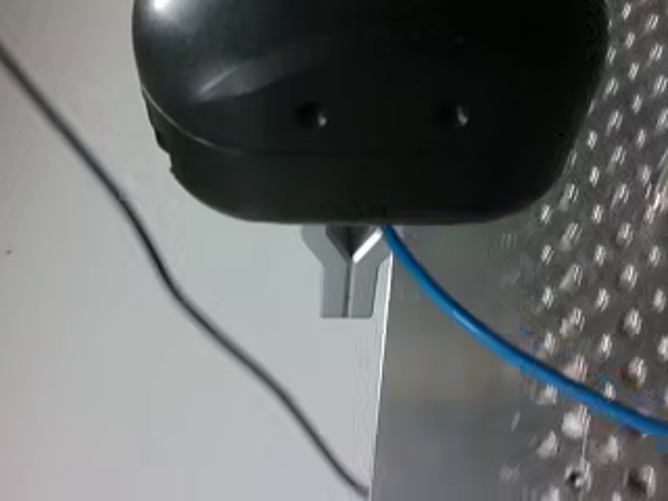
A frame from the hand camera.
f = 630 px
range to pixel [497, 456] - 23.5 centimetres
depth reading for pixel [660, 155] - 28.0 centimetres
pixel [449, 280] vs pixel [472, 456] nearer - pixel [472, 456]
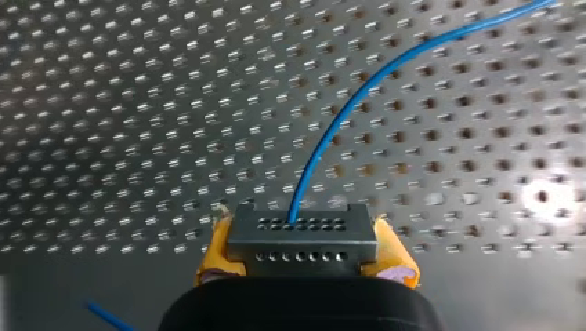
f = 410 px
range to pixel [491, 265] - 25.1 centimetres
depth reading for pixel [386, 151] - 26.1 centimetres
pixel [547, 265] vs pixel [126, 84] nearer - pixel [547, 265]
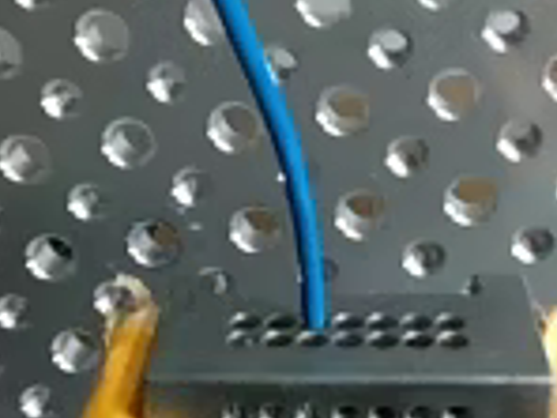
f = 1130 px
range to the connector @ [348, 374] - 11.4 centimetres
depth reading for pixel [84, 58] - 20.3 centimetres
pixel [551, 65] vs pixel [178, 393] nearer - pixel [178, 393]
